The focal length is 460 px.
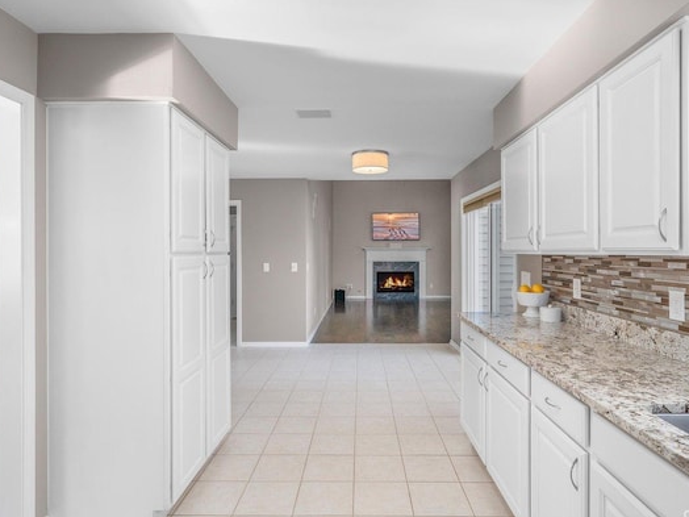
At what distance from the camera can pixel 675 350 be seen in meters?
1.82

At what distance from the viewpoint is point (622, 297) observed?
2262 mm

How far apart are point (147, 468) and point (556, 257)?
2735mm

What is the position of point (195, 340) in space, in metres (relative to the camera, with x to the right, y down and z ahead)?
(-0.84, 0.46, 2.64)

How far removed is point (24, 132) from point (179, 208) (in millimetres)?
742

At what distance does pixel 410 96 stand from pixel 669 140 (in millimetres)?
1963

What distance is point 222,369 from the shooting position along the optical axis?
318cm

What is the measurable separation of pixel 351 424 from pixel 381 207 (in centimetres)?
862

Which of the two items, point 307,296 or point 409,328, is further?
point 409,328

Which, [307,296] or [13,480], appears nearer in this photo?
[13,480]

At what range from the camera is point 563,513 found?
1598 millimetres

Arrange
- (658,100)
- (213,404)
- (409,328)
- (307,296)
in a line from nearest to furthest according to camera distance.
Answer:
(658,100) → (213,404) → (307,296) → (409,328)

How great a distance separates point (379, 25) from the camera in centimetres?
214

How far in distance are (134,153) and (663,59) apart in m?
2.26

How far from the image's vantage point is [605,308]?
2415 mm

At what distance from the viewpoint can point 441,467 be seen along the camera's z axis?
288 cm

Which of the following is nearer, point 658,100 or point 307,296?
point 658,100

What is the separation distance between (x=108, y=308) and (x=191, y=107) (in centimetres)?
112

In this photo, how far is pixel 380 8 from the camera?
6.51 feet

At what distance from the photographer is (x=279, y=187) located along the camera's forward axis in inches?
253

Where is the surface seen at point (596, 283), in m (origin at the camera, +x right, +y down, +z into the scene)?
(1.42, 0.14, 2.53)

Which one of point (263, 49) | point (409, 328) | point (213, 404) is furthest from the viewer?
point (409, 328)

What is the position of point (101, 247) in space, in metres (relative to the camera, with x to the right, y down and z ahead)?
(-1.19, -0.05, 2.31)
